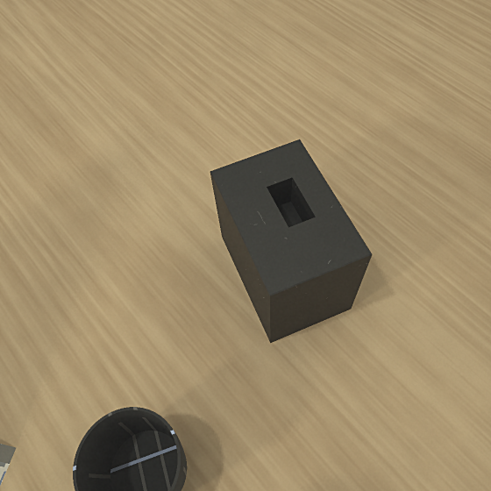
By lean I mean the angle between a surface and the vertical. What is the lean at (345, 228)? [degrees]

90 degrees

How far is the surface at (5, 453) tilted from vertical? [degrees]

44 degrees

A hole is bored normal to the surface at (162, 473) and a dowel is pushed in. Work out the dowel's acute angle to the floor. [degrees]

90 degrees

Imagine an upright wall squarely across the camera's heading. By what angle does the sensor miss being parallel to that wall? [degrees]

61 degrees

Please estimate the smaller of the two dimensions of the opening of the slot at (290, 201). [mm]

14 mm

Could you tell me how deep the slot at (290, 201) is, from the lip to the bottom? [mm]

21 mm

